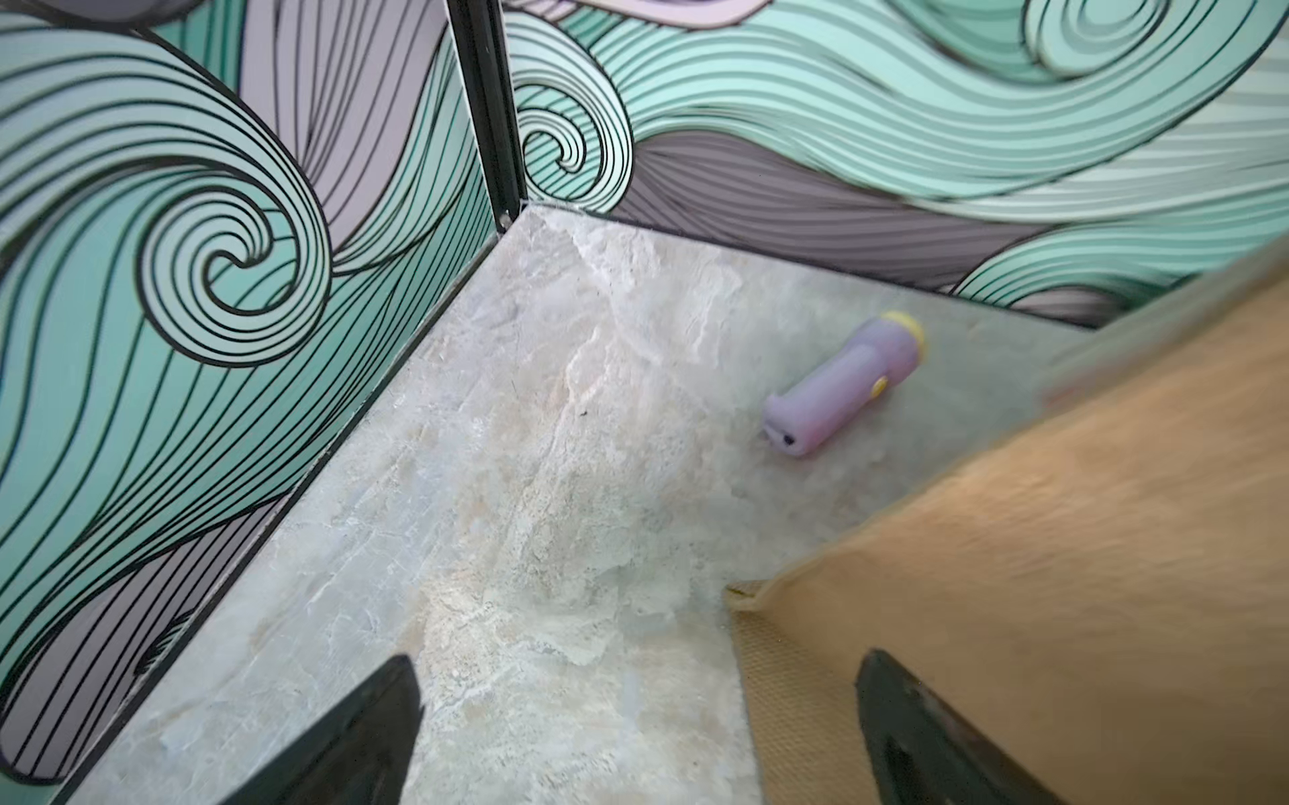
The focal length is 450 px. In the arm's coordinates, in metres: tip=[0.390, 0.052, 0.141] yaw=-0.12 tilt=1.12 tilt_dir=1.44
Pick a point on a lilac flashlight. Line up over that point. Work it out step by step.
Lilac flashlight: pixel (879, 356)
Where the gripper would land: (632, 729)
Offset right in the picture ≈ 0.162 m
Offset up in the picture ≈ 0.190 m
Picture right, in the arm's axes = (cos(yaw), sin(yaw)) = (cos(-0.12), sin(-0.12)) = (0.993, -0.120)
Picture up, in the arm's axes = (-sin(yaw), cos(yaw)) = (0.120, 0.993)
Move = offset right × picture right + offset up × picture up = 0.162 × (0.993, -0.120) + 0.190 × (0.120, 0.993) = (0.184, 0.169) m
New position = tip + move = (0.390, 0.052) + (0.184, 0.169) = (0.574, 0.221) m
Length of the move = √(0.184² + 0.169²) = 0.250 m
Already lined up (within 0.02 m)? 0.250 ≥ 0.02, so no
